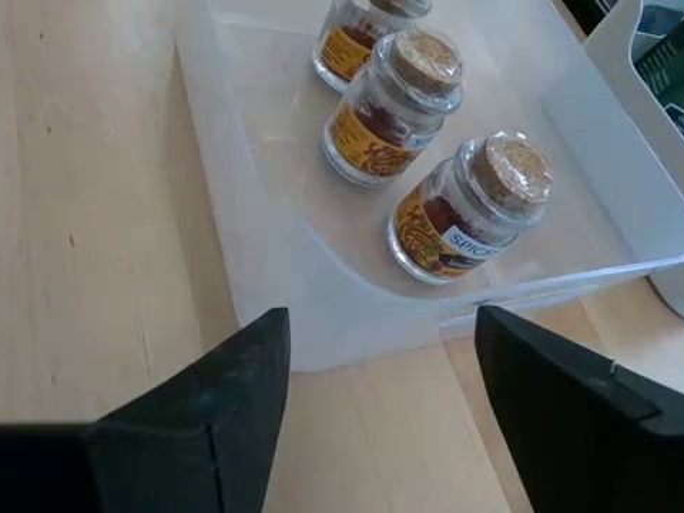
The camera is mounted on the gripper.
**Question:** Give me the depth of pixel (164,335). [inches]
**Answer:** 5.9

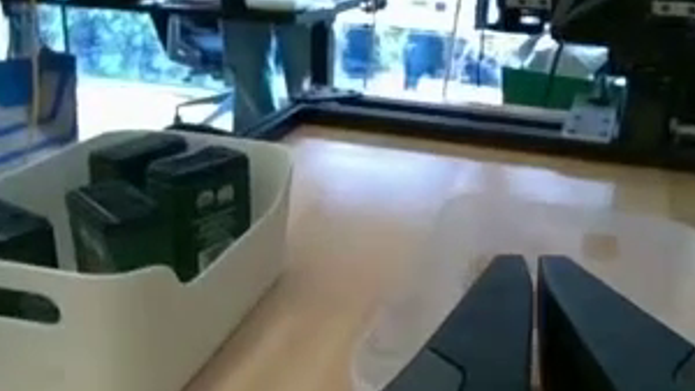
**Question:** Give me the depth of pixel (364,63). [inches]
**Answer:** 127.4

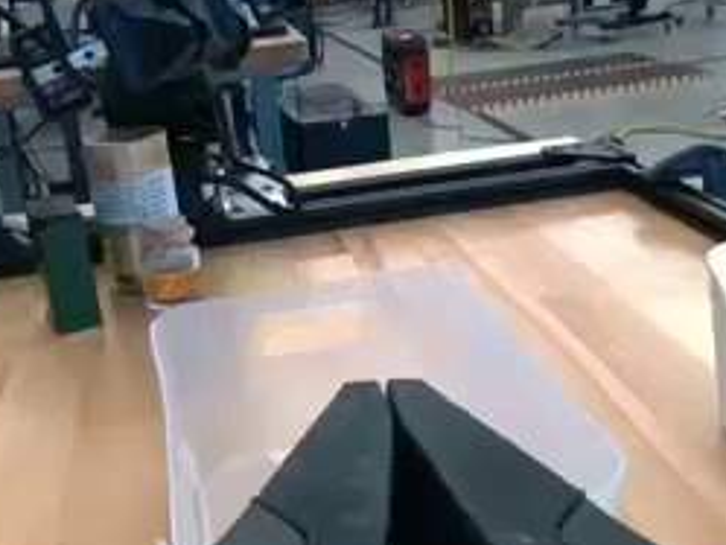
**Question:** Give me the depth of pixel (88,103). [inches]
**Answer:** 22.0

